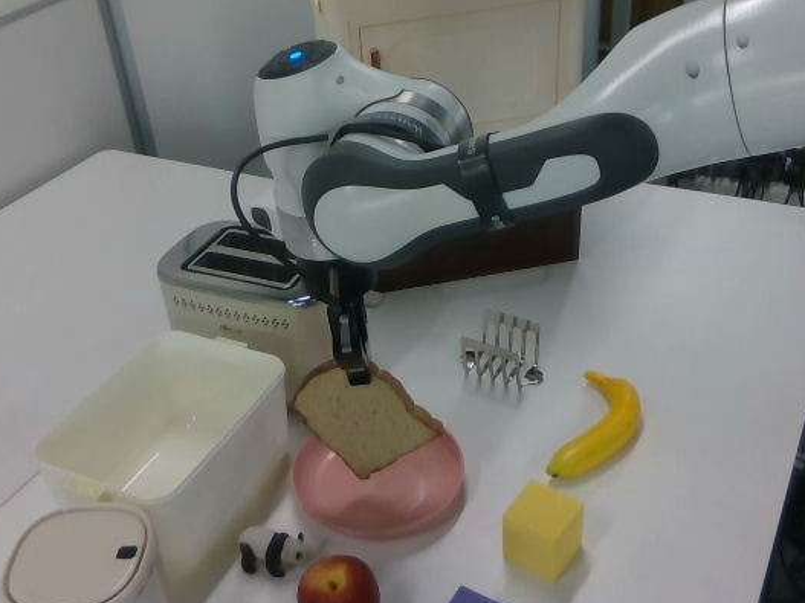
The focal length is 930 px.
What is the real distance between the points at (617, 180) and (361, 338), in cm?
36.5
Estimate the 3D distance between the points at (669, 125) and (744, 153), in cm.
6.0
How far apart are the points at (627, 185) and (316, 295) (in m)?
0.337
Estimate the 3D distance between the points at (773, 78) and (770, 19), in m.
0.037
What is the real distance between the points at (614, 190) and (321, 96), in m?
0.246
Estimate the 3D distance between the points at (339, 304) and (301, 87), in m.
0.220
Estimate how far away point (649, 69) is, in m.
0.600
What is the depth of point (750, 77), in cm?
57.4
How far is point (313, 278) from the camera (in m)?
0.847
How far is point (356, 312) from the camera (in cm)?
88.6
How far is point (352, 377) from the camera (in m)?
0.940
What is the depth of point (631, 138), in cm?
59.5
